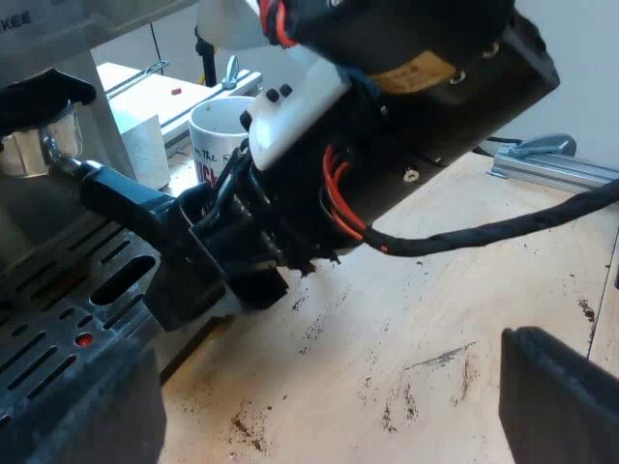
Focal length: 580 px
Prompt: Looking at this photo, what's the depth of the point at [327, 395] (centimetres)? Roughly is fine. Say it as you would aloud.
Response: forty centimetres

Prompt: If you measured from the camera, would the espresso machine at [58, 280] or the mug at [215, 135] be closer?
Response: the espresso machine

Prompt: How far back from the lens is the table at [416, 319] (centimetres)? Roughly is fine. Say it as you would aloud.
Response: forty-six centimetres

